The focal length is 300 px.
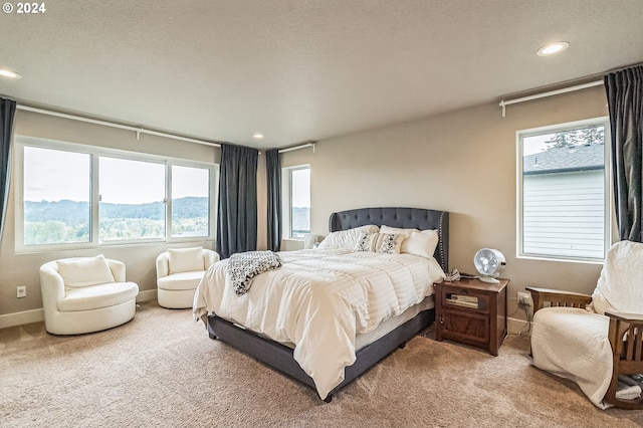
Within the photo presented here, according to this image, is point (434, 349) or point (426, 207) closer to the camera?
point (434, 349)

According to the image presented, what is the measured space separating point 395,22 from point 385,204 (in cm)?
259

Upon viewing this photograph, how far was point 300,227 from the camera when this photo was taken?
5562 millimetres

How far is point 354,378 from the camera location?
86.7 inches

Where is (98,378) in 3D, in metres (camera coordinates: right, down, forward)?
(-1.72, 1.27, 2.29)

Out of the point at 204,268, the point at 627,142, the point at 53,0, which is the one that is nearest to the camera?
the point at 53,0

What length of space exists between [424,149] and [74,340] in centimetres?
445

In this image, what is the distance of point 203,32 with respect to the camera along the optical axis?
203 cm

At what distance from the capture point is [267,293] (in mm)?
2352

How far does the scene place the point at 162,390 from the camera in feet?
7.00

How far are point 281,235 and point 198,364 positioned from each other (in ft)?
10.7

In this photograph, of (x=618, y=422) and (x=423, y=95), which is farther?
(x=423, y=95)

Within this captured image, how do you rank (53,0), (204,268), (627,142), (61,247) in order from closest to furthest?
(53,0) < (627,142) < (61,247) < (204,268)

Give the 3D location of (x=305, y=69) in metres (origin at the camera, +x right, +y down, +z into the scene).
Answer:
(-0.13, -1.24, 2.56)

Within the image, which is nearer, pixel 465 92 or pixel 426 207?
pixel 465 92

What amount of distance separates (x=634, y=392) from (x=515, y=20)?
251cm

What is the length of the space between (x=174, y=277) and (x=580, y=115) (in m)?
5.00

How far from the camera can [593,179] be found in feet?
9.53

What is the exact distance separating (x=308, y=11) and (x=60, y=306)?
3.63m

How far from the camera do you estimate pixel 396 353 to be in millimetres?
2676

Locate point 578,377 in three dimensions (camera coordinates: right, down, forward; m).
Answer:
(1.80, 1.15, 2.09)

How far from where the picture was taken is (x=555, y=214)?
122 inches

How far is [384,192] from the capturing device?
424 cm
